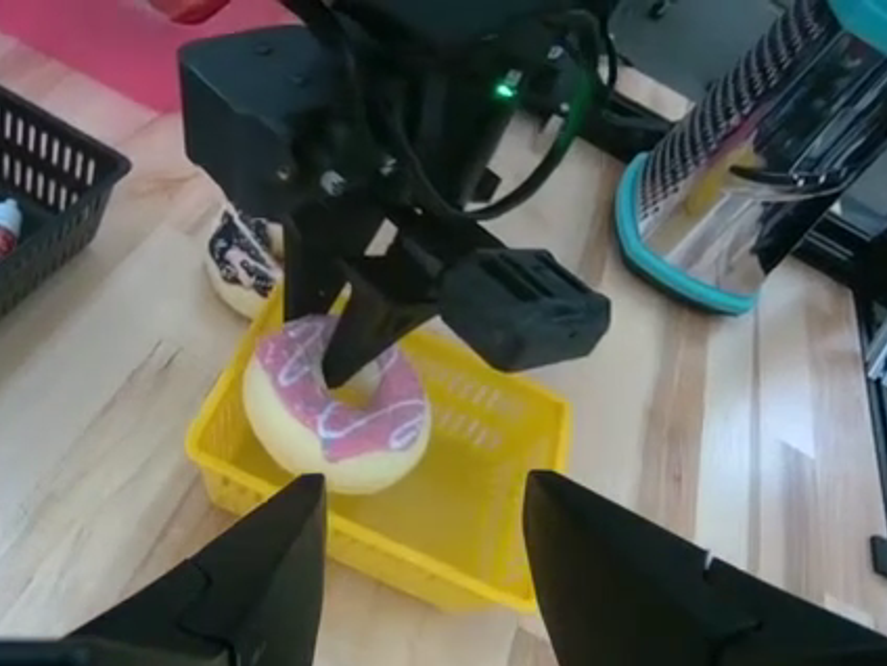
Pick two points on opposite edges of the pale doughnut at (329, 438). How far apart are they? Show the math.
Actual span ≈ 7.9 cm
Edges: (247, 365), (423, 447)
Span in the image = sqrt((423 - 247)^2 + (447 - 365)^2) = 194 px
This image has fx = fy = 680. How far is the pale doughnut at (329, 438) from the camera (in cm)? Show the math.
Depth = focal length * actual span / span in the image = 680 * 7.9 / 194 = 27.7 cm
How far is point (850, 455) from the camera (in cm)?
47.6
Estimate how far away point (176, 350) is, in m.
0.346
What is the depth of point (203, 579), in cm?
6.9
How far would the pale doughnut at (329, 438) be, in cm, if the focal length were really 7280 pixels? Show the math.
Depth = focal length * actual span / span in the image = 7280 * 7.9 / 194 = 296.5 cm
